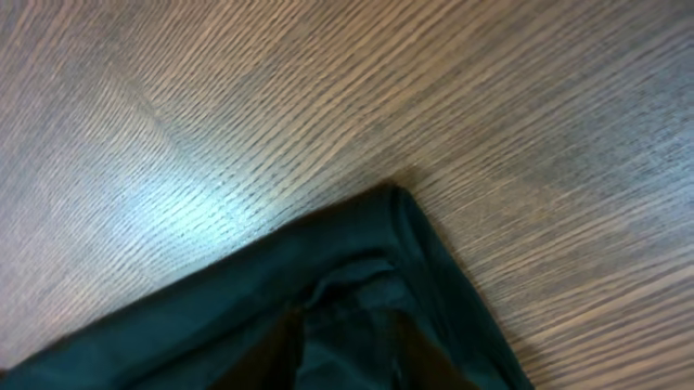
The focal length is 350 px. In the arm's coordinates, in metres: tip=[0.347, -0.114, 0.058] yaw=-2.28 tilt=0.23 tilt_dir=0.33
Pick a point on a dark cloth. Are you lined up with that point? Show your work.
Dark cloth: pixel (355, 264)
Where the gripper would land: (372, 231)
Gap right in the image ≈ -0.008 m
Gap up in the image ≈ -0.019 m
Image right, in the arm's axes = (cos(yaw), sin(yaw)) = (cos(-2.28), sin(-2.28)) = (-0.651, -0.759)
Image up, in the arm's axes = (-sin(yaw), cos(yaw)) = (0.759, -0.651)
Move = gap right × image right + gap up × image up = -0.008 × (-0.651, -0.759) + (-0.019) × (0.759, -0.651) = (-0.009, 0.018) m
New position = tip + move = (0.347, -0.114) + (-0.009, 0.018) = (0.338, -0.096) m
Length of the move = √((-0.009)² + 0.018²) = 0.02012 m
Lined up (within 0.02 m)? 0.02012 ≥ 0.02, so no
